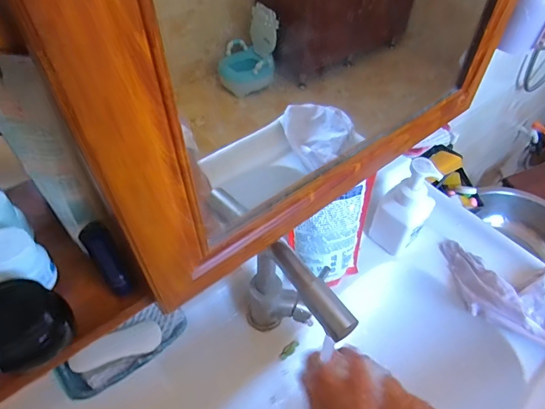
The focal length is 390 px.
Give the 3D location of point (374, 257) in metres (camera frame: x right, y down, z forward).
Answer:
(0.182, 0.095, 0.680)

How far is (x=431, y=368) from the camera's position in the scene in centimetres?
61.9

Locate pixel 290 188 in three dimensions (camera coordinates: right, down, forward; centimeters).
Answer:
(1.6, -1.4, 35.1)

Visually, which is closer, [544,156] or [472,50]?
[472,50]

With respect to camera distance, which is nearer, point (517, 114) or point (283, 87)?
point (517, 114)

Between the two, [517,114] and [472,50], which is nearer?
[472,50]

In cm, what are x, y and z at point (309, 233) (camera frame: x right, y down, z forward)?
(5.7, 4.4, 58.6)

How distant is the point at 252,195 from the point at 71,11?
63.0 centimetres

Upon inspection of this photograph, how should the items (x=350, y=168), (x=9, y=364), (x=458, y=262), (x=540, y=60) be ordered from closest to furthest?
(x=9, y=364)
(x=350, y=168)
(x=458, y=262)
(x=540, y=60)

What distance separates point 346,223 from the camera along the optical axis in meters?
0.59

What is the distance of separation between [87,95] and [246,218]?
17.6cm

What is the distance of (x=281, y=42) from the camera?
2.31m

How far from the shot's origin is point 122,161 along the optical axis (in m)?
0.21

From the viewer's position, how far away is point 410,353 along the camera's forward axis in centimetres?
63.8

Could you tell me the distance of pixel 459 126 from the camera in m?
1.23

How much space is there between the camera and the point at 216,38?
2.35 metres

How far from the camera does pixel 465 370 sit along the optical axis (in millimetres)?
591

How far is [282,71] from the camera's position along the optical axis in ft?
7.90

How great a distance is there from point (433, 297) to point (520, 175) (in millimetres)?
1217

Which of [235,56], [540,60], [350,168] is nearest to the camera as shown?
[350,168]

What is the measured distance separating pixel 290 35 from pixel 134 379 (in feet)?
7.13

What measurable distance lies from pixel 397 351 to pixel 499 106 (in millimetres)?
886

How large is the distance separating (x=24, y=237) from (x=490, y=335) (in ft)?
2.00
